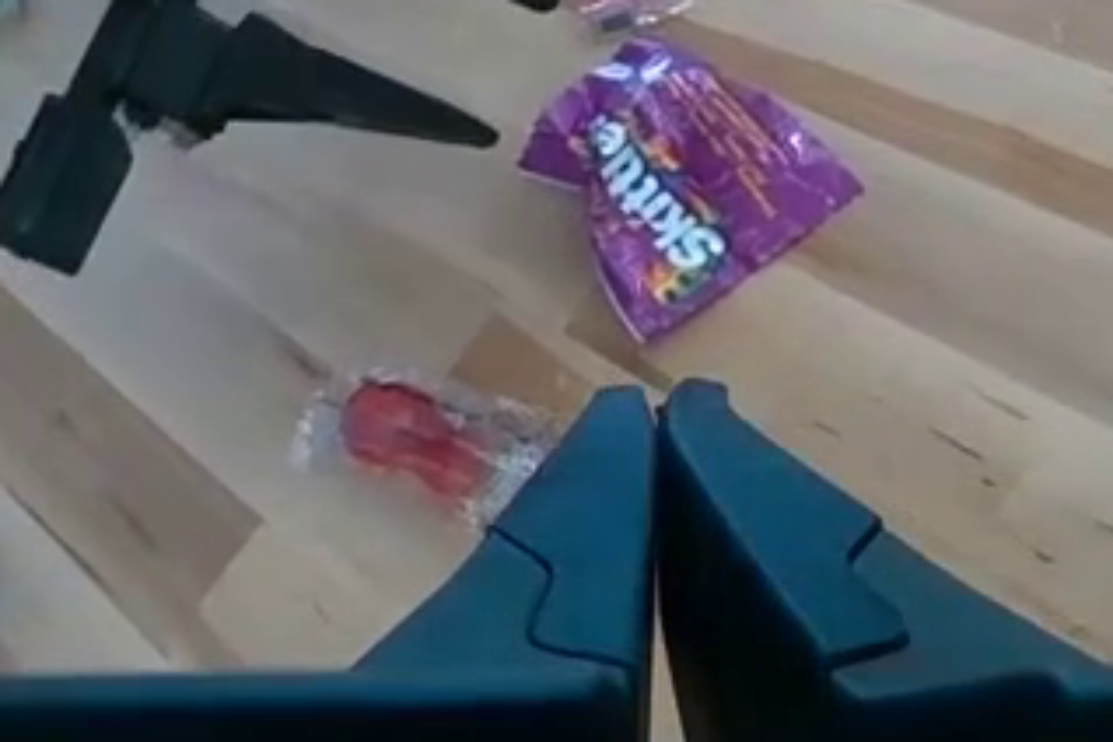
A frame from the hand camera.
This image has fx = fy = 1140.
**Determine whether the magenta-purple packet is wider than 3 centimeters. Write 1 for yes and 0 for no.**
1

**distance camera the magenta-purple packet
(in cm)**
around 30.9 centimeters

